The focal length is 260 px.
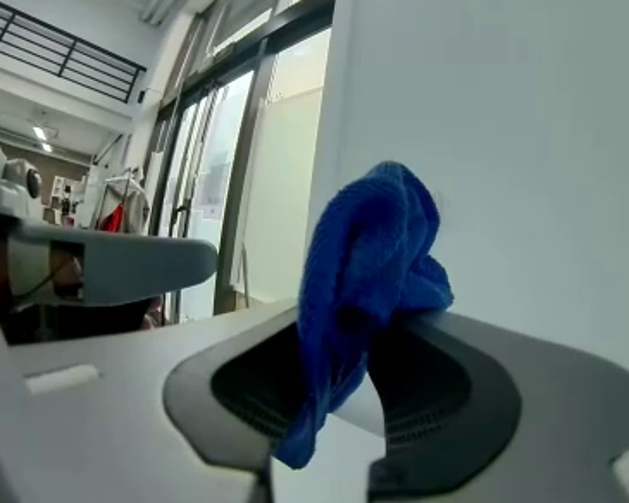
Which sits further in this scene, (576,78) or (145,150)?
(145,150)

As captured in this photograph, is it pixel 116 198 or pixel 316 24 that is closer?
pixel 316 24

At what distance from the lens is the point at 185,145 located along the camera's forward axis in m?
2.334

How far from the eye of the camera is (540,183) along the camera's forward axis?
1.355 ft

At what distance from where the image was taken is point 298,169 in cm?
134.8

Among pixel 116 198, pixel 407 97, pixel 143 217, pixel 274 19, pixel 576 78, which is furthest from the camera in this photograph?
pixel 143 217

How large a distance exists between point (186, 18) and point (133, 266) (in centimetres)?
513.5

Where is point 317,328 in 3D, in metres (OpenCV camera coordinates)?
(0.001, 0.024, 0.085)

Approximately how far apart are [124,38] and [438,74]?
5.233 metres

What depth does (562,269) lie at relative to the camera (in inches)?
15.70

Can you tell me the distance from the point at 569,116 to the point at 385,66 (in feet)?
1.776

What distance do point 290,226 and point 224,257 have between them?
543mm

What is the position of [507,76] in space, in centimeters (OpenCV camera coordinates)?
(46.1, -38.8, 41.8)

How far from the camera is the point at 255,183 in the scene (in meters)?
1.596

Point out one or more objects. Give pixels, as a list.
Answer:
- cloth (361, 260)

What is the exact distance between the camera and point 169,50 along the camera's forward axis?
9.989 feet

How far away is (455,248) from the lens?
548 millimetres

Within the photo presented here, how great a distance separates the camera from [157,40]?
325.7 cm
